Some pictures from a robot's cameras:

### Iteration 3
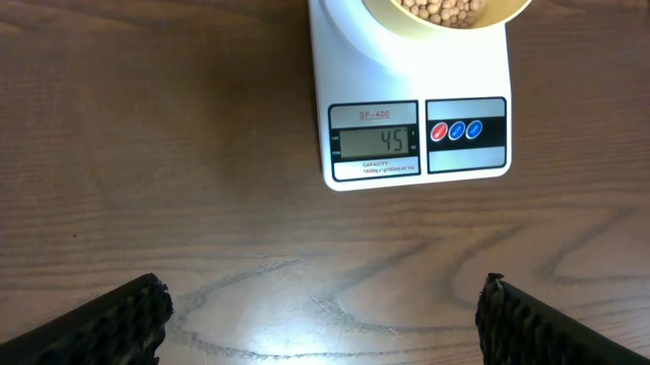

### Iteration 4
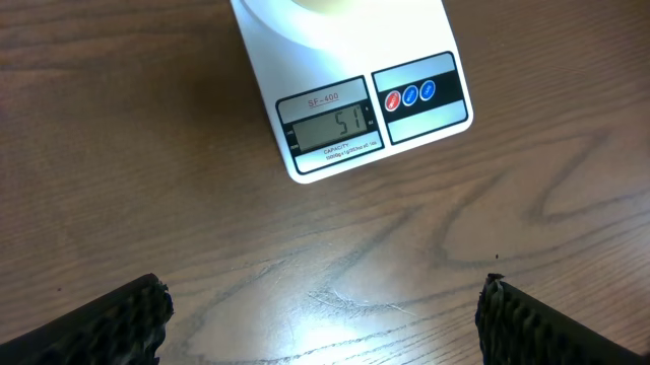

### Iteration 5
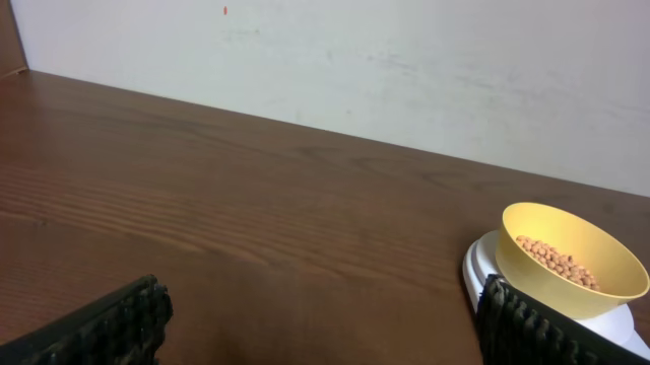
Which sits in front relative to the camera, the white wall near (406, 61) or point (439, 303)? point (439, 303)
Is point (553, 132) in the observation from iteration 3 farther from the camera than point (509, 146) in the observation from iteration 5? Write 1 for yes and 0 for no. 0
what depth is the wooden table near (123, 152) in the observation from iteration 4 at 9 inches
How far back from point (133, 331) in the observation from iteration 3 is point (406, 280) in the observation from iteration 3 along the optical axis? 7 inches
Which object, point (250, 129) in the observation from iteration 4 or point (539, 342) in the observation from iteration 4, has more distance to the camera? point (250, 129) in the observation from iteration 4
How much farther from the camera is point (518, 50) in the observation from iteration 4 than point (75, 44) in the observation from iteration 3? 2 inches
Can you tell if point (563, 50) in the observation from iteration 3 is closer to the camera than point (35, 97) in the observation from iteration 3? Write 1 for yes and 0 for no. 0
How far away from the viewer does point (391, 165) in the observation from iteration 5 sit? 20 inches
